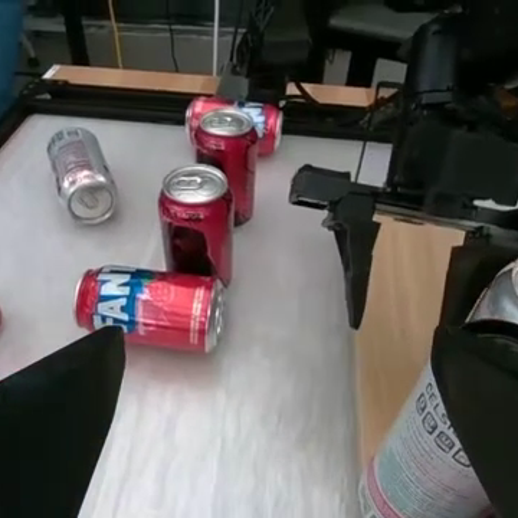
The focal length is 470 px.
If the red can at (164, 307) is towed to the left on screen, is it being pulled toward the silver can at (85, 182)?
yes
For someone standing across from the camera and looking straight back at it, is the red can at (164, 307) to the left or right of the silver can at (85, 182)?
left
